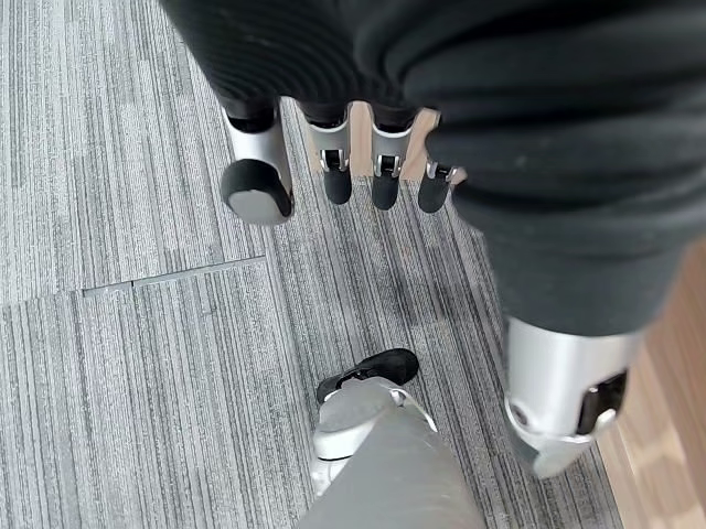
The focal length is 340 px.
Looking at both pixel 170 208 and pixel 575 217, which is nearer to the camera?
pixel 575 217

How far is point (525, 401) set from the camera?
77mm

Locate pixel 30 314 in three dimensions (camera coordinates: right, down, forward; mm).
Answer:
(-555, 52, 583)

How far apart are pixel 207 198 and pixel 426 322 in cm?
47.0

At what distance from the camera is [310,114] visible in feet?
0.447

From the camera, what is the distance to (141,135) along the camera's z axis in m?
0.668

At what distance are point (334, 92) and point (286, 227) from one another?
60.0cm

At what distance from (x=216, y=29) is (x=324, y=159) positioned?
110 millimetres

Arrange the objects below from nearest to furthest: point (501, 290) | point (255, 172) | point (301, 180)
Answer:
1. point (501, 290)
2. point (255, 172)
3. point (301, 180)

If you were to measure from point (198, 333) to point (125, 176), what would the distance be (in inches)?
12.88

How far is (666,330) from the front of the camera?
2.005ft

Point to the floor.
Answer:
(131,330)

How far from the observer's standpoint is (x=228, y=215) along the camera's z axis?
2.137 ft

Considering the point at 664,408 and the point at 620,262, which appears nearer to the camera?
the point at 620,262

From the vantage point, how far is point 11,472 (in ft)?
1.748

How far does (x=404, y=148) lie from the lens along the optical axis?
0.515 ft

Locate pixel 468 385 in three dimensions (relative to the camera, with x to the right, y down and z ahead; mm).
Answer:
(193, 184, 631)

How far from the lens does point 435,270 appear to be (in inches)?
26.37
